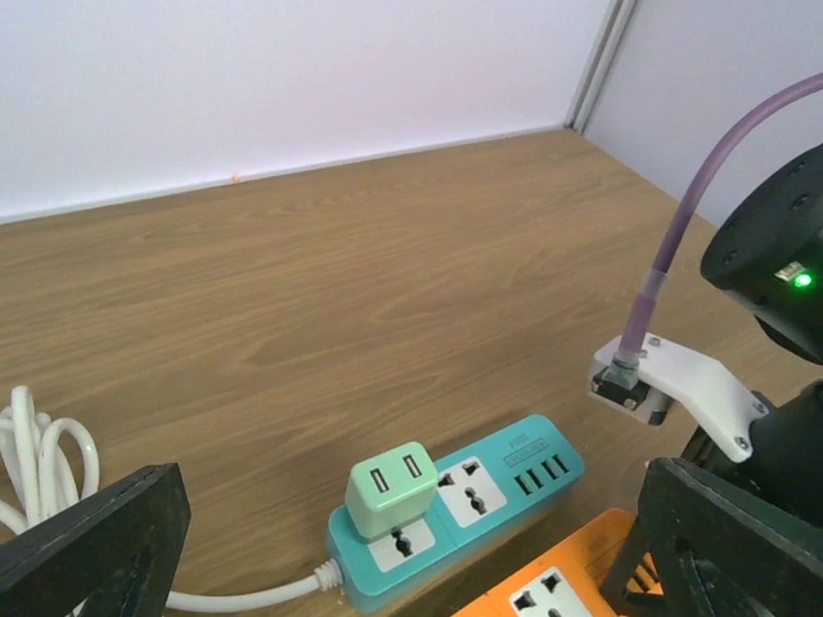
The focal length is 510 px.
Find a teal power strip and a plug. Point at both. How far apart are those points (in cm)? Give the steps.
Teal power strip: pixel (495, 482), depth ≈ 29.6 cm
Plug: pixel (390, 489), depth ≈ 23.7 cm
Difference in the image plane ≈ 6.2 cm
Depth difference = 29.6 - 23.7 = 5.9 cm
Straight-line distance = sqrt(difference in the image plane^2 + depth difference^2) = sqrt(6.2^2 + 5.9^2) = 8.6 cm
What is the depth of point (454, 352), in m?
0.40
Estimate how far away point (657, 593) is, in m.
0.26
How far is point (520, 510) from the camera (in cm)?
28.7
